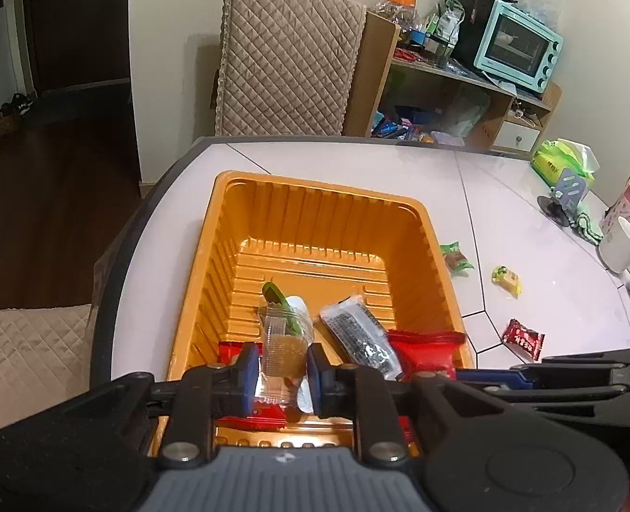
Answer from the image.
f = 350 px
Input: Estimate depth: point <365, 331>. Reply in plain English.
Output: Along the camera's viewing axis, point <365, 331> is 29.1 cm out.
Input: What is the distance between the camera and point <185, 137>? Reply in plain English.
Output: Looking through the camera, point <185, 137> is about 130.0 cm away.
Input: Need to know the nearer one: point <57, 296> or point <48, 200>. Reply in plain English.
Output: Weighing point <57, 296> against point <48, 200> for camera distance, the nearer is point <57, 296>.
